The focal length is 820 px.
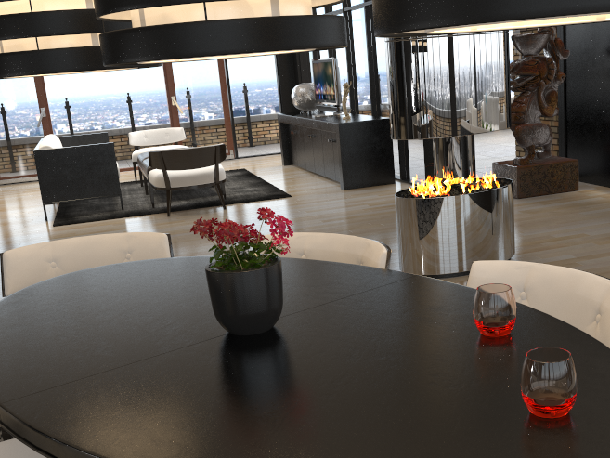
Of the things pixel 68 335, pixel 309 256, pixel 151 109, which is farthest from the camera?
pixel 151 109

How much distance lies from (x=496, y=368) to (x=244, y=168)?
34.4 ft

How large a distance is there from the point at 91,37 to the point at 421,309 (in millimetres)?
1221

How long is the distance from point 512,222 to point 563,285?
132 inches

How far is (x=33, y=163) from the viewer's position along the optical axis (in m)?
12.7

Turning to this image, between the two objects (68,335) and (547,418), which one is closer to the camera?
(547,418)

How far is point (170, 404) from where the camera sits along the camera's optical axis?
1.60 metres

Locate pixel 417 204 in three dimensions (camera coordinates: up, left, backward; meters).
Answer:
(0.15, -0.70, -5.12)

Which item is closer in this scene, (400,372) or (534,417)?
(534,417)

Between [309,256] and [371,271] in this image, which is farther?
[309,256]

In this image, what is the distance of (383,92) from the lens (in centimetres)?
985

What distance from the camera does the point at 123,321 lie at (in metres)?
2.19

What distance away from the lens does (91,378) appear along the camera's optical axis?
70.5 inches

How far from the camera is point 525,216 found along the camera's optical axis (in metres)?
6.87

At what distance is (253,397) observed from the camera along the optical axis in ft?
5.23

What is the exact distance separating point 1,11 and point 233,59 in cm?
1111

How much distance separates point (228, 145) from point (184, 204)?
4454mm

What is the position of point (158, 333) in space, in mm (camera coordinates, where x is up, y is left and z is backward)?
(-261, 366, -2067)

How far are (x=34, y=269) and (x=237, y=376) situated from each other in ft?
5.65

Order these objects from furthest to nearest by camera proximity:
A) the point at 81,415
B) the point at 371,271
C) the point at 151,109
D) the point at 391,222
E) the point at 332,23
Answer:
the point at 151,109, the point at 391,222, the point at 371,271, the point at 332,23, the point at 81,415

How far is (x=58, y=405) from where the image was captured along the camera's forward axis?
166 centimetres

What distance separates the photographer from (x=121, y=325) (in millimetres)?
2163

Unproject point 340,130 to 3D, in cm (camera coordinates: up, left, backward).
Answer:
(108, -39, -912)
